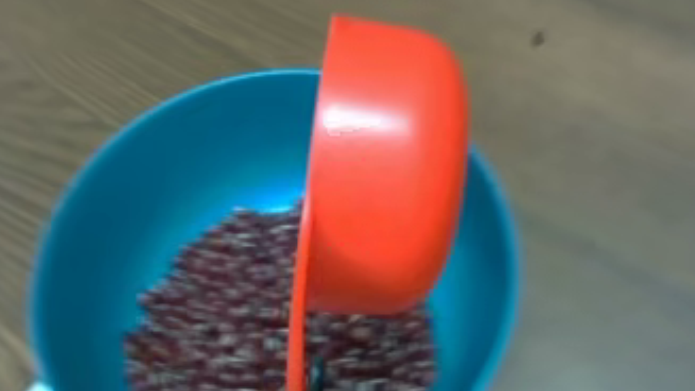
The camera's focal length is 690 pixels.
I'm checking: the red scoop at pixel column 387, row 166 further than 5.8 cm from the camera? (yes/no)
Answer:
Yes.
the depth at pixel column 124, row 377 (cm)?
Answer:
~26.3 cm.
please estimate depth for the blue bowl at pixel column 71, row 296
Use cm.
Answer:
~25.4 cm.
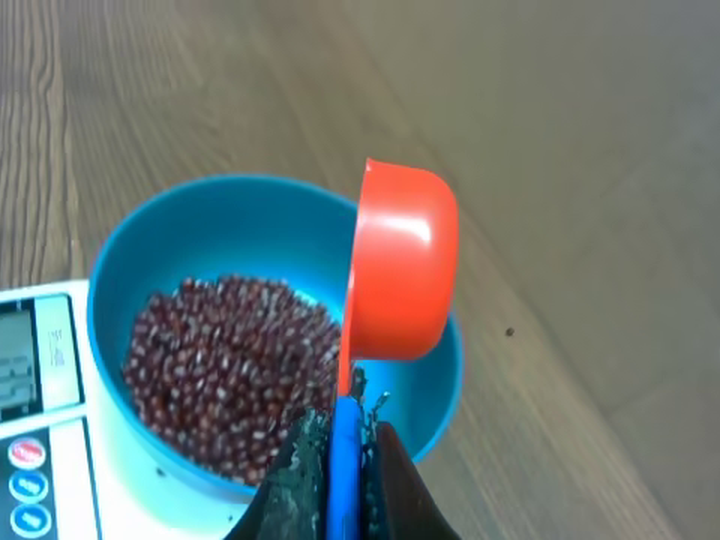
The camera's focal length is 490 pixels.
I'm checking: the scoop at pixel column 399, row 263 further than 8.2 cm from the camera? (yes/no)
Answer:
Yes.
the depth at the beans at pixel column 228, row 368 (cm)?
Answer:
~23.5 cm.
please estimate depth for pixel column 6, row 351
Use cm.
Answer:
~24.1 cm.
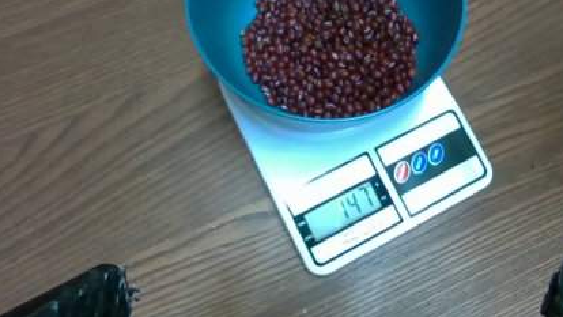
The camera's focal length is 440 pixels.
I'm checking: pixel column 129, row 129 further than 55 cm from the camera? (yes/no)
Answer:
No.
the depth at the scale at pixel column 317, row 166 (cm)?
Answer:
~31.7 cm.
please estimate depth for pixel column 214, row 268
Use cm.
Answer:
~32.9 cm.
